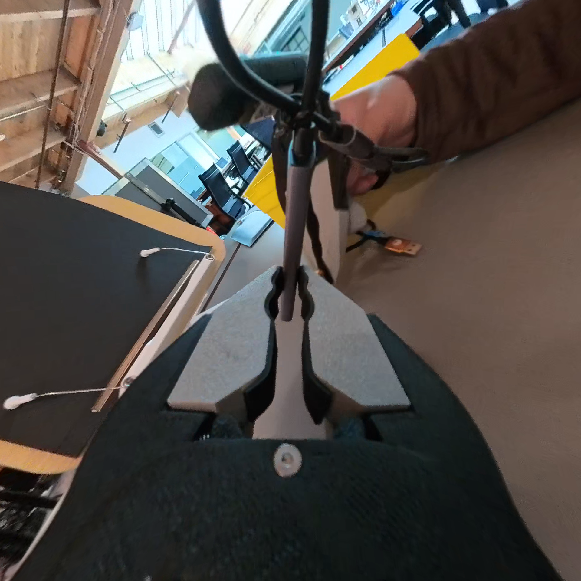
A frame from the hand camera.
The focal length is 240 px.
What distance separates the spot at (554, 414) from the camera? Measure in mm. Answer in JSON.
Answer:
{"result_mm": 108}
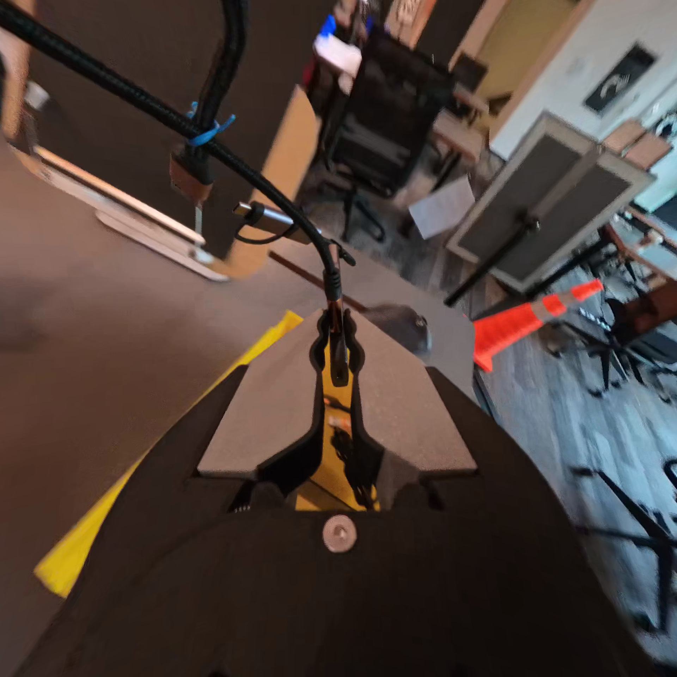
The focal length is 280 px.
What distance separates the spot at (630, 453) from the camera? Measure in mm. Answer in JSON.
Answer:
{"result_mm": 1889}
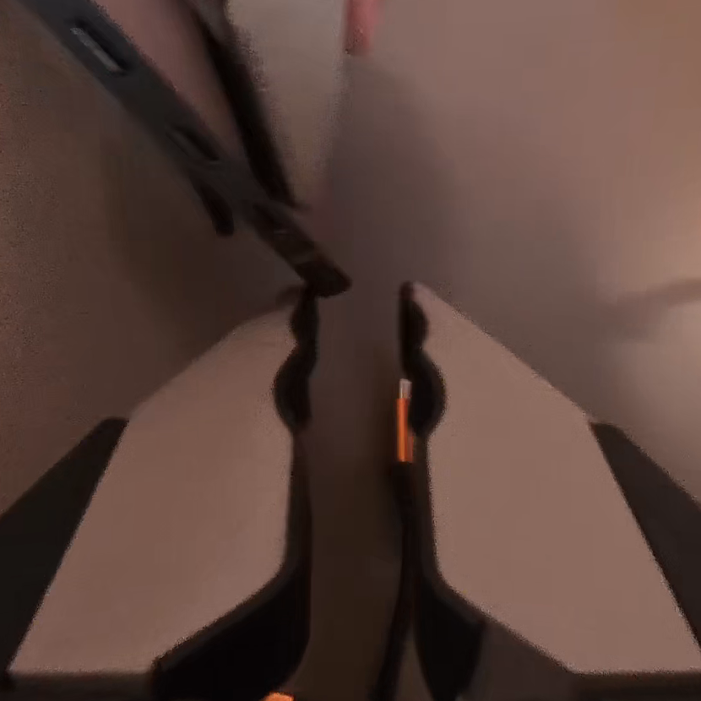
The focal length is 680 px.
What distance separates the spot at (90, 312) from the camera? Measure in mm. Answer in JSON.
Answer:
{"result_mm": 196}
